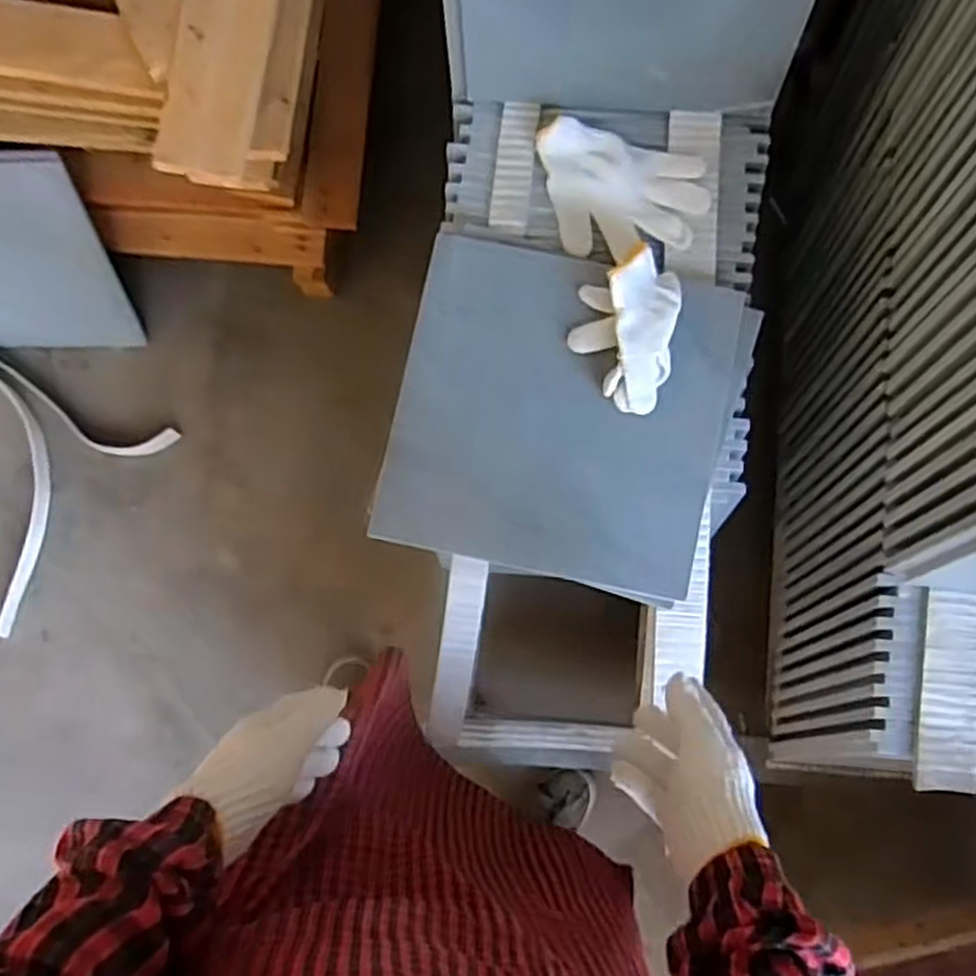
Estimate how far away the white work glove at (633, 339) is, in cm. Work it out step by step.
Edge pixels: (648, 244), (619, 412)
Real size ≈ 15.7 cm
Size in the image = √((648 − 619)² + (412 − 244)²) = 170 px
Focal length ≈ 800 px
Depth = focal length × real size / size in the image = 800 × 15.7 / 170 = 73.9 cm
